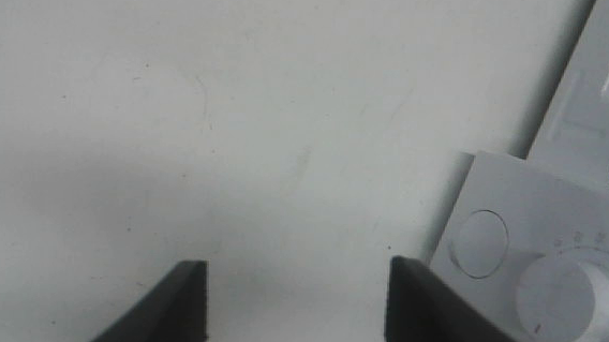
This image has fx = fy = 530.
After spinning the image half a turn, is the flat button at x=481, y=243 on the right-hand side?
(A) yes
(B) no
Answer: (B) no
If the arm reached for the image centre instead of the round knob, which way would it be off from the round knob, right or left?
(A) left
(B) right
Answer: (A) left
